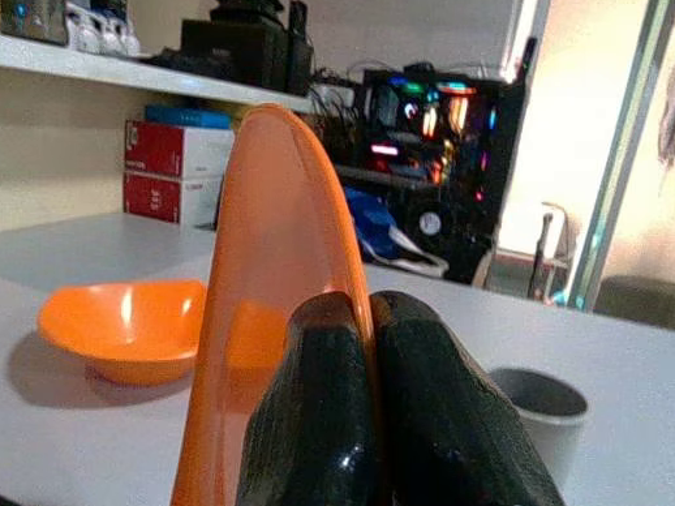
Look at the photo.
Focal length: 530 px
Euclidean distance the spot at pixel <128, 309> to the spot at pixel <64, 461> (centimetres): 20.3
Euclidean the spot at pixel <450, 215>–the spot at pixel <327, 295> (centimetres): 111.5
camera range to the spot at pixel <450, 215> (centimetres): 117.3
